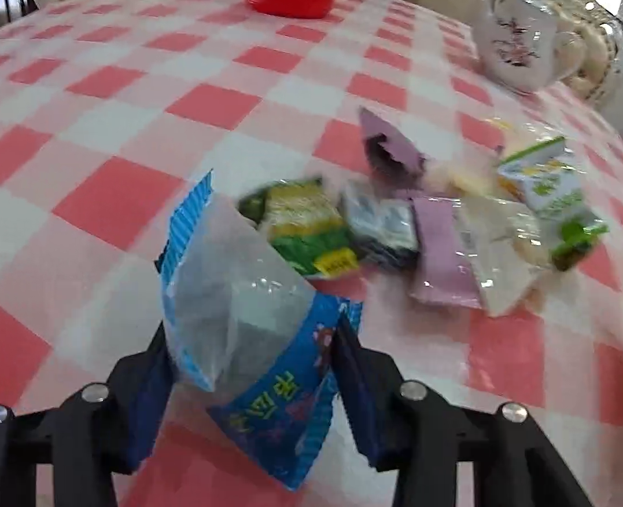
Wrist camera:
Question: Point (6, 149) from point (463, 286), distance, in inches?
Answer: 11.5

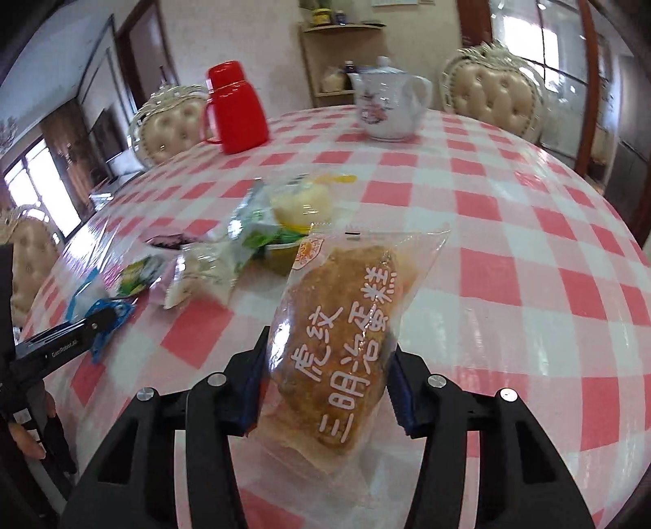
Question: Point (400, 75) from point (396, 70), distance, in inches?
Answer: 0.8

